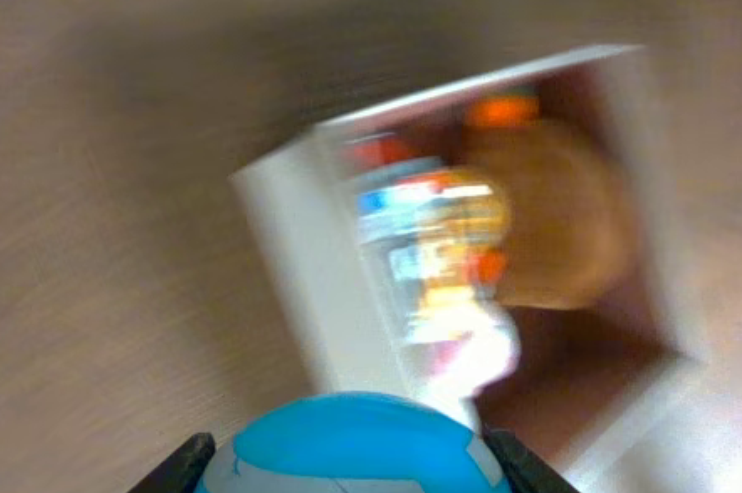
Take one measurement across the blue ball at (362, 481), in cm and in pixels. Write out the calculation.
Actual size ~ 4.3 cm
Edges: (200, 481), (506, 481)
Size in the image = 506 - 200 = 306 px
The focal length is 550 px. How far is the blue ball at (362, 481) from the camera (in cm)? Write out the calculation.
Depth = focal length * actual size / size in the image = 550 * 4.3 / 306 = 7.7 cm
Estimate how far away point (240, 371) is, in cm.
26.6
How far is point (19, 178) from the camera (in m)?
0.222
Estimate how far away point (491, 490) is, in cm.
7.5
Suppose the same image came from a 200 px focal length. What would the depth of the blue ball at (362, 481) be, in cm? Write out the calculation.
Depth = focal length * actual size / size in the image = 200 * 4.3 / 306 = 2.8 cm
